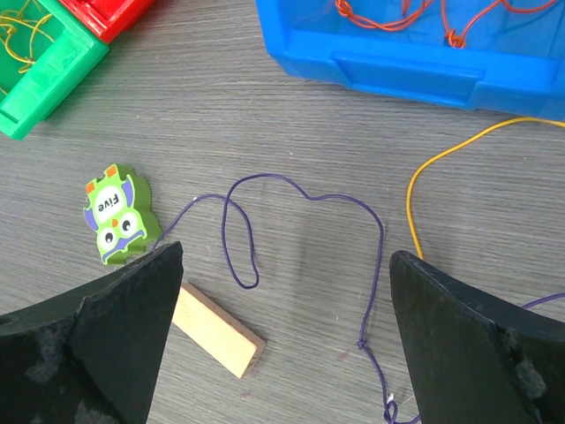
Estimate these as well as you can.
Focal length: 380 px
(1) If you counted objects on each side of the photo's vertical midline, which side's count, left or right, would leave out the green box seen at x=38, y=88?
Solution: Right.
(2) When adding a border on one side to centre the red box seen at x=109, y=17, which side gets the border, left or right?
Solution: Left.
